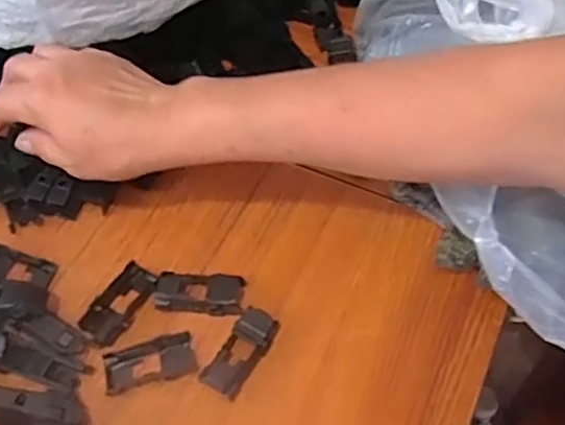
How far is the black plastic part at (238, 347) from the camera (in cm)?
39.1
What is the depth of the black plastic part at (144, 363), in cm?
39.0
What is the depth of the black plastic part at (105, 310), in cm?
41.4
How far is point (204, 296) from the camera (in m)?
0.411
